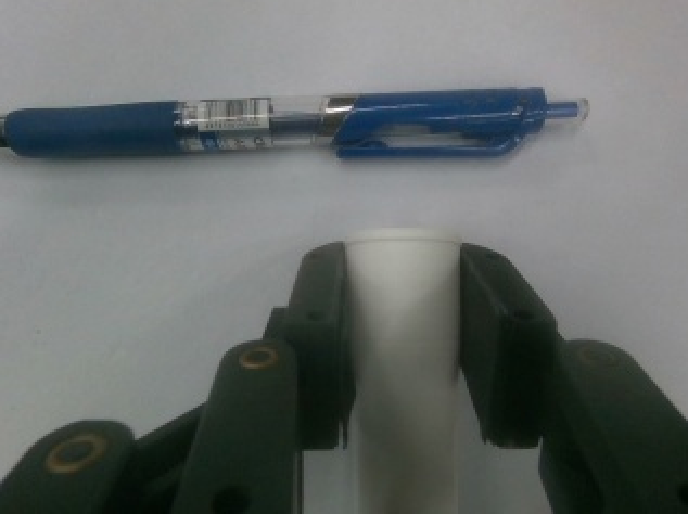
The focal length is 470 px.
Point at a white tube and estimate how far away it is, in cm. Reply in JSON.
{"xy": [402, 259], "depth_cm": 7.8}
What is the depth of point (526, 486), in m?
0.112
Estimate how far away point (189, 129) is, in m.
0.108
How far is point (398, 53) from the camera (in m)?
0.121
